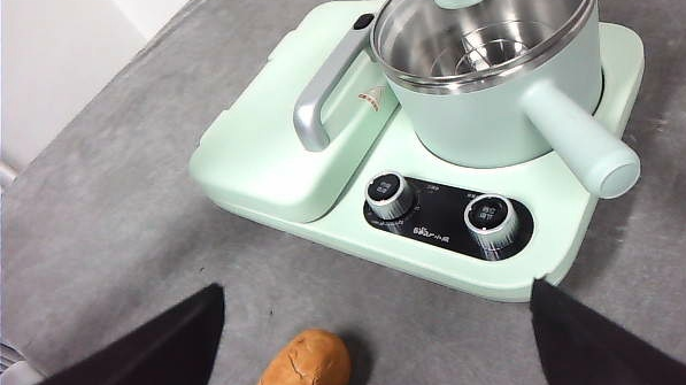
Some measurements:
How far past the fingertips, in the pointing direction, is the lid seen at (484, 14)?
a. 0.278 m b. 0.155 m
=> a
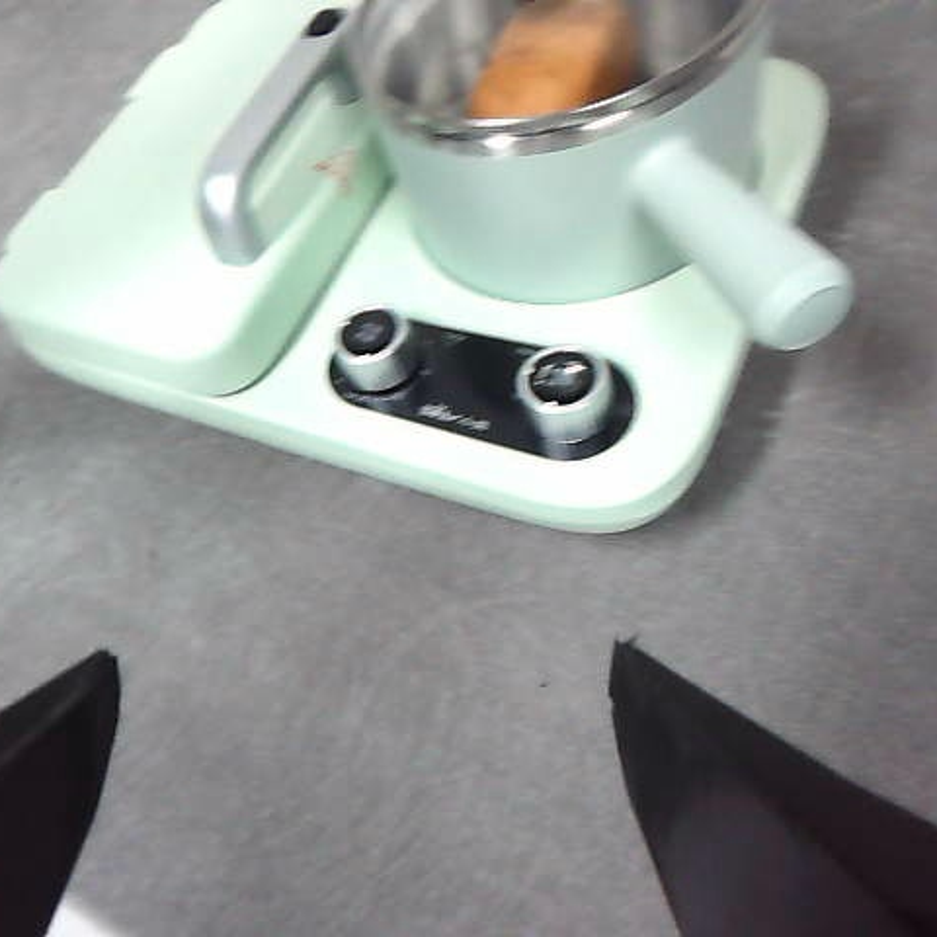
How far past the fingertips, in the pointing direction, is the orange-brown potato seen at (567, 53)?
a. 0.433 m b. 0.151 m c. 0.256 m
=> c
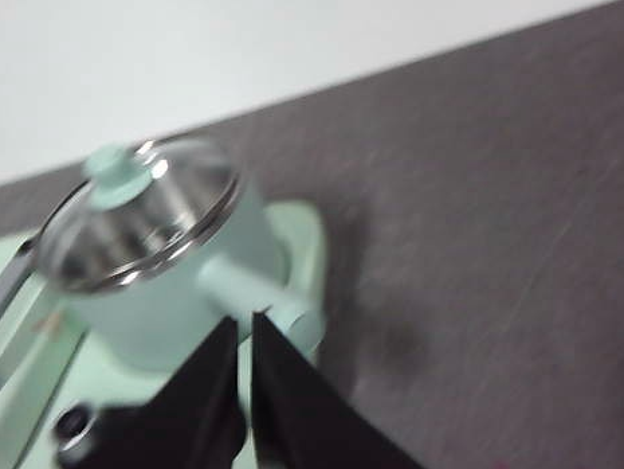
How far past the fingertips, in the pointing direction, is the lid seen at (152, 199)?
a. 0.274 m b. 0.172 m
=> a
